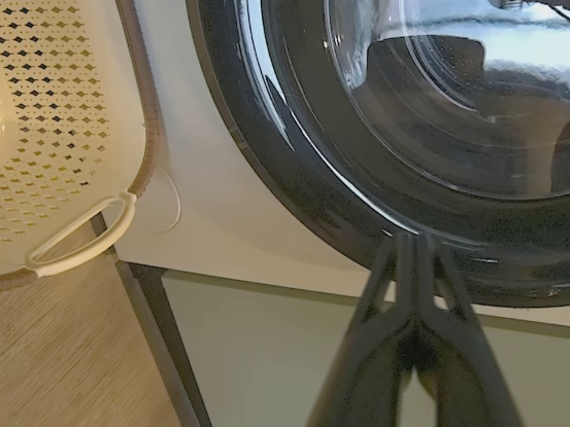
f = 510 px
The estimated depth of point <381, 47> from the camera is 398 mm.
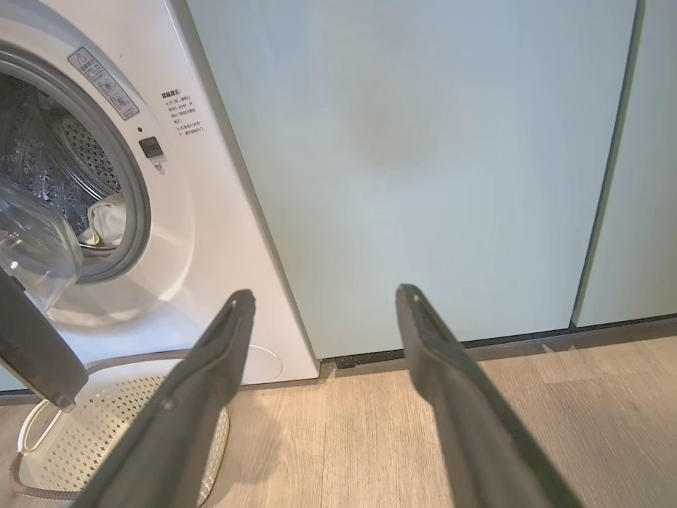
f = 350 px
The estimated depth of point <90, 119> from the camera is 380 mm.
